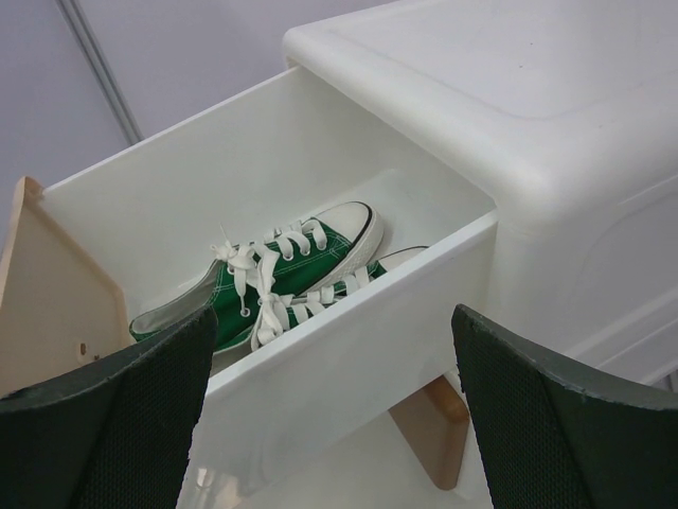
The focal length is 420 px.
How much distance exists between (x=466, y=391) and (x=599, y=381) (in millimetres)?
56

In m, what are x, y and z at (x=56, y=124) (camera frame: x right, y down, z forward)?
(-0.609, -0.285, 0.888)

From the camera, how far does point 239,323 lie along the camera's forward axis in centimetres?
34.5

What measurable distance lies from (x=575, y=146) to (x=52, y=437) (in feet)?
0.71

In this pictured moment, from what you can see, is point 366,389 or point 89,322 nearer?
point 366,389

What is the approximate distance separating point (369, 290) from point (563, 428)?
13.3 centimetres

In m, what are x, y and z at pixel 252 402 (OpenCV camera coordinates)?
(-0.043, 0.075, 0.212)

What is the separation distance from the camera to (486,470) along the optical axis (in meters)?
0.11

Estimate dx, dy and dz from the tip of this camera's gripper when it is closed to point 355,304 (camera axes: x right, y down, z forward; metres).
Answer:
(0.011, 0.003, 0.051)

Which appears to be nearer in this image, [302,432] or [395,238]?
[302,432]

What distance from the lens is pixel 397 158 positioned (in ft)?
1.65

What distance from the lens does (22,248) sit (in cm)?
31.5

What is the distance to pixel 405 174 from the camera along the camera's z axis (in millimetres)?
499

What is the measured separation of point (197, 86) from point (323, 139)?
0.57m

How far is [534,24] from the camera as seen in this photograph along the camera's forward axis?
0.33 metres

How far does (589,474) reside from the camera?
0.219 feet

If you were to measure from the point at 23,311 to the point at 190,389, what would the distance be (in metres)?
0.23

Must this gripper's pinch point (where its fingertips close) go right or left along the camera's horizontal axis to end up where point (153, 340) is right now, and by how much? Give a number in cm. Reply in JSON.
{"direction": "left", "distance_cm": 4.7}

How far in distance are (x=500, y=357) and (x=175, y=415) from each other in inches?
3.41

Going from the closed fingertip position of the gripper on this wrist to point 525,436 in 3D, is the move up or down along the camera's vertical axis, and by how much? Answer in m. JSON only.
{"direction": "down", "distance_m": 0.018}

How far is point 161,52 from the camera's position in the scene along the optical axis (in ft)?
2.84

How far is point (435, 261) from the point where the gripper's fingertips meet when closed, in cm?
7.9

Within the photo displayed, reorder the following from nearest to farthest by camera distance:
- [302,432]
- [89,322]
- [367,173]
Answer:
[302,432]
[89,322]
[367,173]

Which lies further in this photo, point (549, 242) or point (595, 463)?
point (549, 242)

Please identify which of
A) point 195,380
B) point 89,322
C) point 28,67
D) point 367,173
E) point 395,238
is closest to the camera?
point 195,380

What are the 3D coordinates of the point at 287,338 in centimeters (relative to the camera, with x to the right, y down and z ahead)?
(-2.4, 4.0, 20.1)

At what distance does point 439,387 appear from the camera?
0.34 m
